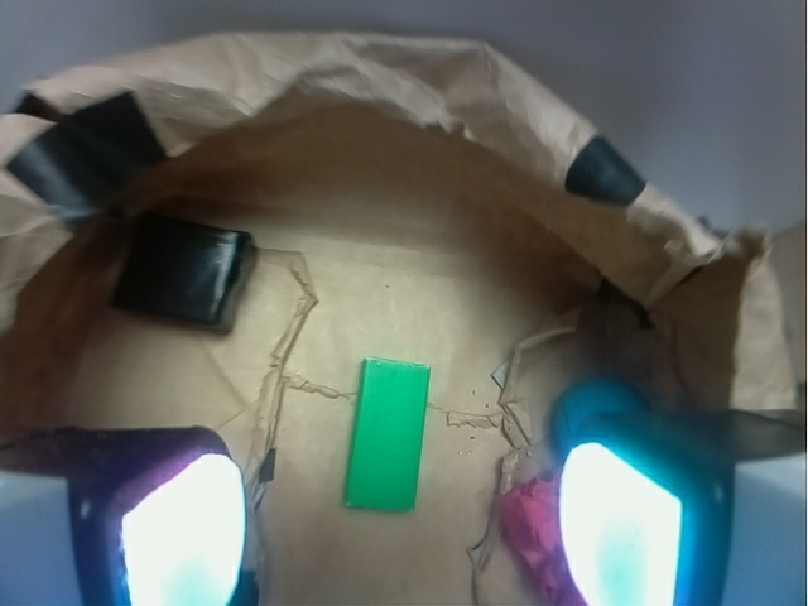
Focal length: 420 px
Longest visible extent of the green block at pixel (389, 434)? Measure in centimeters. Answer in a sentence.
Judging from the image, the green block at pixel (389, 434) is about 6.2 cm long.
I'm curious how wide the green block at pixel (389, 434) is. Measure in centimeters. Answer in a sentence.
The width across the green block at pixel (389, 434) works out to 3.1 cm.
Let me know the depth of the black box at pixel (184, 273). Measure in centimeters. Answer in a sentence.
The camera is separated from the black box at pixel (184, 273) by 17.7 cm.
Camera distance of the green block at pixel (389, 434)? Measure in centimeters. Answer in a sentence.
The green block at pixel (389, 434) lies at roughly 17.4 cm from the camera.
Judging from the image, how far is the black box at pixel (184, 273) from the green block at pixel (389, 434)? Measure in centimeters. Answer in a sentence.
A string stretched from the black box at pixel (184, 273) to the green block at pixel (389, 434) would measure 11.2 cm.
